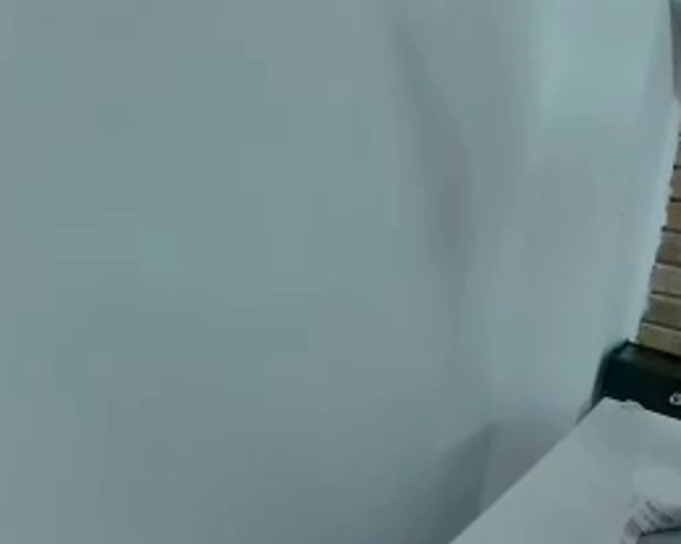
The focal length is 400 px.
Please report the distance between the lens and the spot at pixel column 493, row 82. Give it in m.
~0.48 m.
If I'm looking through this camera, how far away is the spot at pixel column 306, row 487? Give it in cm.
~38 cm.
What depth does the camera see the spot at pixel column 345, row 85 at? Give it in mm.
~357 mm.
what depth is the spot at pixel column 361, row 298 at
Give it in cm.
~40 cm.
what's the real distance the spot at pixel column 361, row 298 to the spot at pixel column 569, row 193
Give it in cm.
~36 cm.
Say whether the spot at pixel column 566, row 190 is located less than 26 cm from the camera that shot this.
No.
